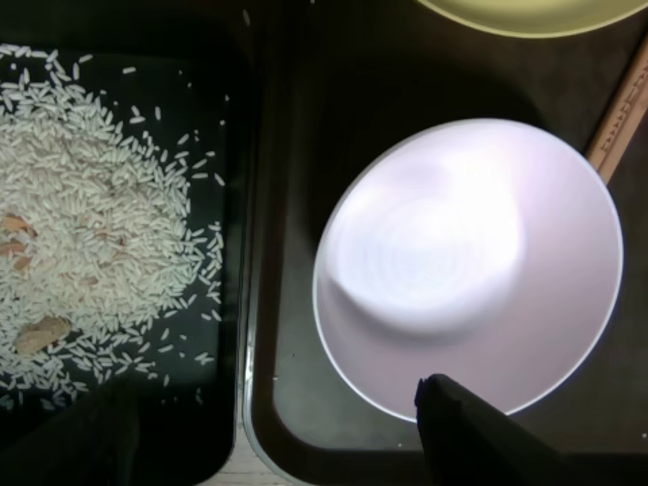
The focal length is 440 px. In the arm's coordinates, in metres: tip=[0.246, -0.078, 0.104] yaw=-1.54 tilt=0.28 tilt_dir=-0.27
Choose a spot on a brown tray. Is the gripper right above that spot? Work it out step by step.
Brown tray: at (384, 72)
Where the gripper would land: (253, 276)
Error right in the image ≈ 0.057 m
Error up in the image ≈ 0.089 m
Image right, in the arm's axes = (cos(yaw), sin(yaw)) = (cos(-1.54), sin(-1.54)) = (0.031, -1.000)
Image up, in the arm's axes = (-sin(yaw), cos(yaw)) = (1.000, 0.031)
Move = error right × image right + error up × image up = 0.057 × (0.031, -1.000) + 0.089 × (1.000, 0.031) = (0.091, -0.054) m
New position = tip + move = (0.246, -0.078) + (0.091, -0.054) = (0.337, -0.132) m
Length of the move = √(0.091² + (-0.054)²) = 0.106 m
Lined up (within 0.02 m)? 0.106 ≥ 0.02, so no
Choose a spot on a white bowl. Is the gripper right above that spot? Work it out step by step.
White bowl: at (467, 270)
Where the gripper would land: (253, 276)
Error right in the image ≈ 0.103 m
Error up in the image ≈ 0.000 m
Image right, in the arm's axes = (cos(yaw), sin(yaw)) = (cos(-1.54), sin(-1.54)) = (0.031, -1.000)
Image up, in the arm's axes = (-sin(yaw), cos(yaw)) = (1.000, 0.031)
Move = error right × image right + error up × image up = 0.103 × (0.031, -1.000) + 0.000 × (1.000, 0.031) = (0.003, -0.103) m
New position = tip + move = (0.246, -0.078) + (0.003, -0.103) = (0.249, -0.181) m
Length of the move = √(0.003² + (-0.103)²) = 0.103 m
Lined up (within 0.02 m)? 0.103 ≥ 0.02, so no
